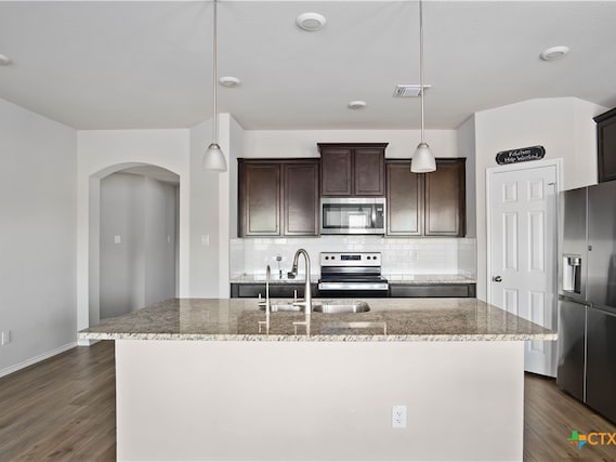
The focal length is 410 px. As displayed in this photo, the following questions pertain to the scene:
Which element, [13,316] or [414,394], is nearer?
[414,394]

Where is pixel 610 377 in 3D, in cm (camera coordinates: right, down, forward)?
(210, 101, 283)

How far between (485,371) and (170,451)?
1.67 m

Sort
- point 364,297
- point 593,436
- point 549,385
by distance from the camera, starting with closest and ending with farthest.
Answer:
1. point 593,436
2. point 549,385
3. point 364,297

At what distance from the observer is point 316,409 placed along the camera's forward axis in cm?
212

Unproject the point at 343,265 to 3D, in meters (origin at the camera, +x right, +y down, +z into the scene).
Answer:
(0.41, 0.40, 4.74)

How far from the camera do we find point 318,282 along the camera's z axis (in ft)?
14.3

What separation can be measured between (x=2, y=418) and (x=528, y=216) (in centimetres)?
461

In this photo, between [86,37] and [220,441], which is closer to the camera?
[220,441]

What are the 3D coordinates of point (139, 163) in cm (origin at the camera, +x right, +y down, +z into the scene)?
(-201, -80, 495)

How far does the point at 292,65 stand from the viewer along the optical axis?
3.08 meters

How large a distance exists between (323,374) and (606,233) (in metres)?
2.27

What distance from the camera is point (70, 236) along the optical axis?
15.7 ft

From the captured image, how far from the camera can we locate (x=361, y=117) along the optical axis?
439 centimetres

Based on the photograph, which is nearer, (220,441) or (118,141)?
(220,441)

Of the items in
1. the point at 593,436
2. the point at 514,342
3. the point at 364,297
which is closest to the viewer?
the point at 514,342

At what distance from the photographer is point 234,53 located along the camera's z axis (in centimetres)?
289

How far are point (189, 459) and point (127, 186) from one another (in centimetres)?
526

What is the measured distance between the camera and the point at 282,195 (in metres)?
4.63

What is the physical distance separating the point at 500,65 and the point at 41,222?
4.57m

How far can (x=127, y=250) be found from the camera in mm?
6554

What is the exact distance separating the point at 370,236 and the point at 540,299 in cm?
187

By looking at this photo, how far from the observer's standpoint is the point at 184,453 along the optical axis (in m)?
2.15
